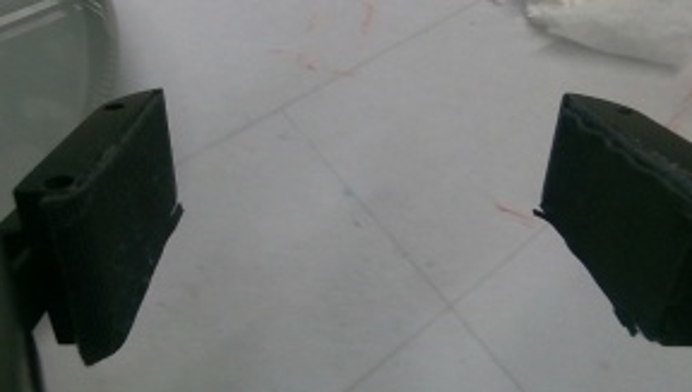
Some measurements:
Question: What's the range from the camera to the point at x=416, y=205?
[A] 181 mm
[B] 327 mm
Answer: A

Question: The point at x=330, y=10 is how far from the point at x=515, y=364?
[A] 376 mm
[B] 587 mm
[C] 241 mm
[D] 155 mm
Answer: D

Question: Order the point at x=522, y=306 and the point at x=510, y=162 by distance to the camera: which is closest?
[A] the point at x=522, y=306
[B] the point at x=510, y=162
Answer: A

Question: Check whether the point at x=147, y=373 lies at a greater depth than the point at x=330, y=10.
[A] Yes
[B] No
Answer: B

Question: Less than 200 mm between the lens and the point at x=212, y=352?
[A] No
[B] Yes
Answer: B

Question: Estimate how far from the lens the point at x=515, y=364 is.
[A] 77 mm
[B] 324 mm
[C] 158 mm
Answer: C

